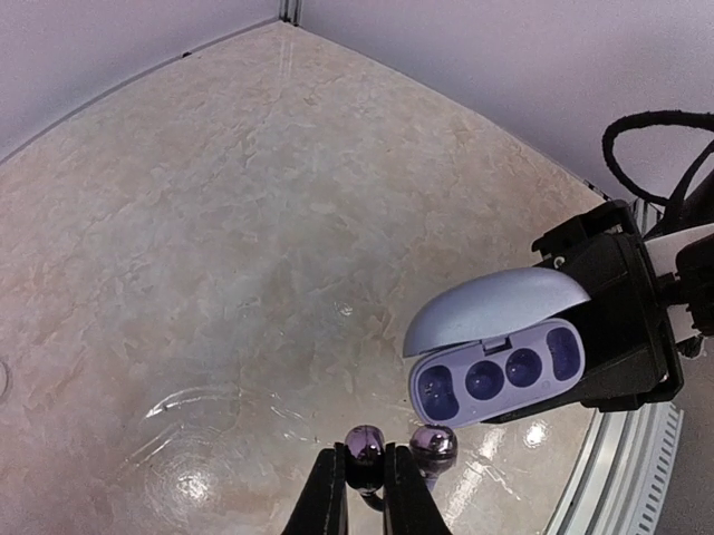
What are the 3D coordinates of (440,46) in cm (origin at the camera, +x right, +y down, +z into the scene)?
(13.7, -37.2, 58.0)

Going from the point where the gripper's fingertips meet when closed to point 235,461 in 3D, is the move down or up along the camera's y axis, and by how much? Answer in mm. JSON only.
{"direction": "down", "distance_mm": 86}

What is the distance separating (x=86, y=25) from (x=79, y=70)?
68 mm

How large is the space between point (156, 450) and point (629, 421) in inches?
16.59

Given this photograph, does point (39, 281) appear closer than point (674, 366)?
No

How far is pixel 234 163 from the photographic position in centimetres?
40.2

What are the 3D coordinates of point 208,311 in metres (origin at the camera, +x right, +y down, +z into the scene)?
(-0.122, 0.035, 0.305)

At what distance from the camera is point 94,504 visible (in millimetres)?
203

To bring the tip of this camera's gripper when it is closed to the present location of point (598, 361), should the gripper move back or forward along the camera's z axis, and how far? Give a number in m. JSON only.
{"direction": "forward", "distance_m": 0.039}

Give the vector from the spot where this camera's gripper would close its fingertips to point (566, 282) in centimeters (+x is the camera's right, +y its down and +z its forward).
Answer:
(6.1, -4.6, 1.2)

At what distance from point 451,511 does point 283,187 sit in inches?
13.08

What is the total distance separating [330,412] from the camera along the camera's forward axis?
0.914 ft

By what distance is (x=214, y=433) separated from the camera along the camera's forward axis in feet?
0.834

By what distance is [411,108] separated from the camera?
1.695ft

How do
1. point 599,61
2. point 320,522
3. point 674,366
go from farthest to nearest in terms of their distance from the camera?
1. point 599,61
2. point 674,366
3. point 320,522

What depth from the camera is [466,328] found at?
104 mm

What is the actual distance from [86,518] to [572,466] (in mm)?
391

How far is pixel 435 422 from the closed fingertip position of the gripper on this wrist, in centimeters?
3.5

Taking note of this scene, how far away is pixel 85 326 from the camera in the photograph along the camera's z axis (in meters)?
0.275

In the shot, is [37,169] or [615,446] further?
[37,169]

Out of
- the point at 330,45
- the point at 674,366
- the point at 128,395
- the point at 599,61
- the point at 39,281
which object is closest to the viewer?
the point at 674,366

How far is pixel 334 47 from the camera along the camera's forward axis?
23.26 inches

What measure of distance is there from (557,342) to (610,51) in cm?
53.1

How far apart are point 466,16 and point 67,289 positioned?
64.1cm

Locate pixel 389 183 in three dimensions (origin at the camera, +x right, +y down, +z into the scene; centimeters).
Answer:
(3.4, -9.3, 42.2)

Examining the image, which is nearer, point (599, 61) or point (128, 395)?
point (128, 395)

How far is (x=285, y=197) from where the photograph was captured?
385mm
